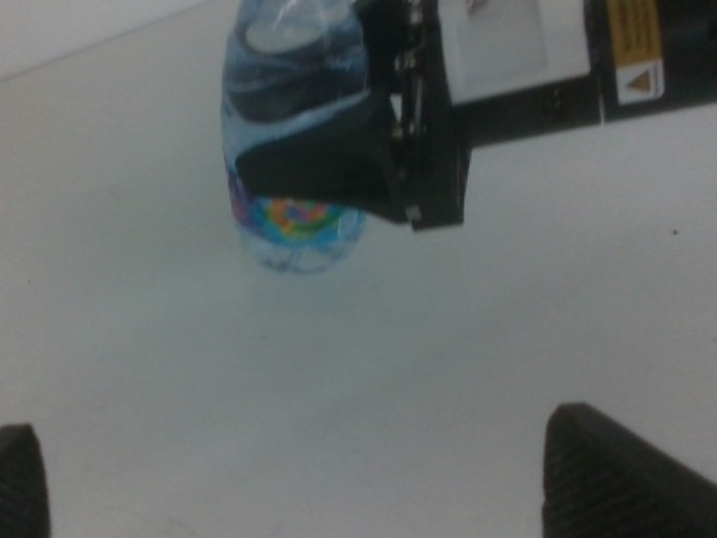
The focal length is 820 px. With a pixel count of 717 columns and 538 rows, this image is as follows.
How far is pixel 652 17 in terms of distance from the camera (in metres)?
0.28

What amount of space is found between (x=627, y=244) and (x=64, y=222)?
309 mm

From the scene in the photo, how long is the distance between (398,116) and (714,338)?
0.648 feet

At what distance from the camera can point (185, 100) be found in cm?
53.2

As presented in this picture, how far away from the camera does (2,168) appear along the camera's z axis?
19.24 inches

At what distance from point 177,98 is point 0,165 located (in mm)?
121

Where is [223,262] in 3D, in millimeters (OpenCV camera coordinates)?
(-73, -3, 437)

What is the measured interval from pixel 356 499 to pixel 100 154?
0.28 meters

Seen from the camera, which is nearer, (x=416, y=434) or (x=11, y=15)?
(x=416, y=434)

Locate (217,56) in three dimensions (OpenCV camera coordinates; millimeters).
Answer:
(-98, -148, 563)

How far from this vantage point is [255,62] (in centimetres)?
30.5

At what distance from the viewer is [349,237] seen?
35.7 cm

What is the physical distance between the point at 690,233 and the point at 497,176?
4.10 inches

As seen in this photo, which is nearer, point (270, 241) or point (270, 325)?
point (270, 241)

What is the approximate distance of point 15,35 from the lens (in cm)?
52.1

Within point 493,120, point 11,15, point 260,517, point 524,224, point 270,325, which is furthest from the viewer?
point 11,15

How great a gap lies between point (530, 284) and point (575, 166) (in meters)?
0.10

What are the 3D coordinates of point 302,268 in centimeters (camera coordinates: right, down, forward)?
(-2.5, 0.0, 37.1)

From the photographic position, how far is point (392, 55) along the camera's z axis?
33.5 centimetres

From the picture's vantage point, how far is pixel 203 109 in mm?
525

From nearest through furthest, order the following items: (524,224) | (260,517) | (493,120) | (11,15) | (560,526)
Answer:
(560,526) < (493,120) < (260,517) < (524,224) < (11,15)

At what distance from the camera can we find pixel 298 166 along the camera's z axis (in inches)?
12.42

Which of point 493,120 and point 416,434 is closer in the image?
point 493,120
